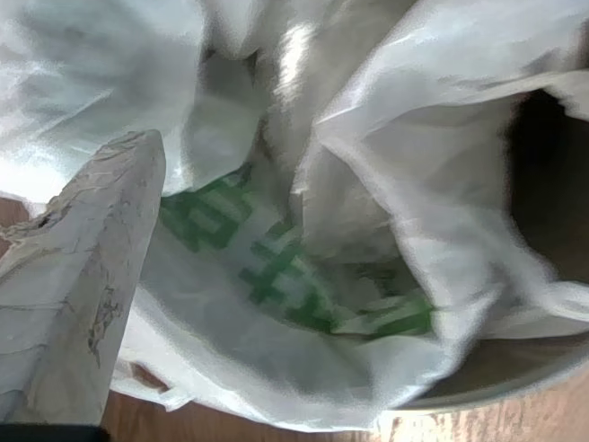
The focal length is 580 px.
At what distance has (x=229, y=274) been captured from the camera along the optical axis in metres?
0.191

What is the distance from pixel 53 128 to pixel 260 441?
1.474 ft

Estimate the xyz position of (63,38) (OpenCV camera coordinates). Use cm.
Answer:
(-5.9, -4.7, 15.1)

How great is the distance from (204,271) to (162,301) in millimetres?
21

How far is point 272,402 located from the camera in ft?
0.540

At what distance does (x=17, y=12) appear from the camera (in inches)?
5.60

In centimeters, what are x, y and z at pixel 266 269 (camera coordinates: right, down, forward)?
(-0.9, 1.6, 19.5)

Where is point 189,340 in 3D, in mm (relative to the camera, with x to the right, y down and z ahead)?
(-28, 32, 164)

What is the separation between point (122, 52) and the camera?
16.4 cm

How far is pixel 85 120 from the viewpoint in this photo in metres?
0.159

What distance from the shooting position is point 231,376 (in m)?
0.162

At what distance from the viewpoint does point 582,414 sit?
19.80 inches

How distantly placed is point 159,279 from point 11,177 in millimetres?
49

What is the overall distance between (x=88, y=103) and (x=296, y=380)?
0.314 ft

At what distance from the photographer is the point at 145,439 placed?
0.553 meters

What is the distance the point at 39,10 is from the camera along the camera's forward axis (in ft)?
0.475
